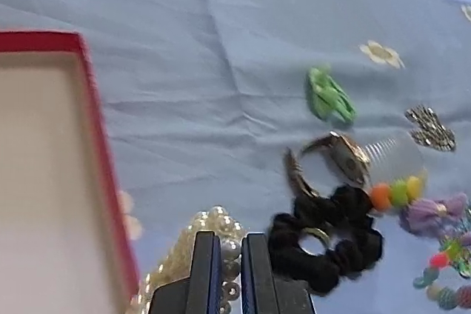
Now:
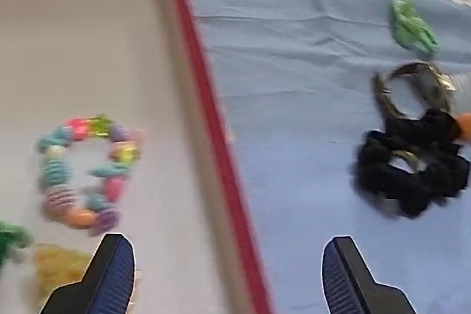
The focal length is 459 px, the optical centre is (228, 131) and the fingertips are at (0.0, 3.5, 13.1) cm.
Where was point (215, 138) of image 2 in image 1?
[120, 234]
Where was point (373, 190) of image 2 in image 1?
[281, 273]
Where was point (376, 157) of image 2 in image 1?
[281, 242]
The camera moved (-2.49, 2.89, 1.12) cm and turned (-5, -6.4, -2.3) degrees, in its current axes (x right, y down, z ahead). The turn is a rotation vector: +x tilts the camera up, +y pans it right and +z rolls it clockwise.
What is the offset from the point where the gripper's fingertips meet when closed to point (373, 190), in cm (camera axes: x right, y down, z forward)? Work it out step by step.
Match in image 1: (281, 273)
Lens distortion: too large to triangulate
Depth by eye ~ 25.0 cm
Right of the camera ~ 8.2 cm
Down from the camera ~ 3.4 cm
Offset = (right, down, depth) - fingertips = (8.2, 3.4, 25.0) - (0.0, 3.5, 13.1) = (8.2, -0.1, 11.9) cm
Between the fingers? no
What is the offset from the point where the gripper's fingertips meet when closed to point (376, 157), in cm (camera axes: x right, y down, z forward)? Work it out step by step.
Match in image 1: (281, 242)
Lens distortion: small
With the camera's turn undone = (281, 242) rotated by (5, 6.4, 2.3) degrees = (329, 205)
Shift in y = 205 - 157 = 48 px
Pixels from centre = 205 - 131 = 74 px
Depth = (focal length * move down - pixels from centre * move ahead) / shift = (459 * 2.89 - 74 * 1.12) / 48 = (1326.51 - 82.88) / 48 = 1243.63 / 48 = 25.9 cm
Right of the camera ~ 8.7 cm
Down from the camera ~ 1.5 cm
Offset = (right, down, depth) - fingertips = (8.7, 1.5, 25.9) - (0.0, 3.5, 13.1) = (8.7, -2.0, 12.8) cm
Between the fingers? no
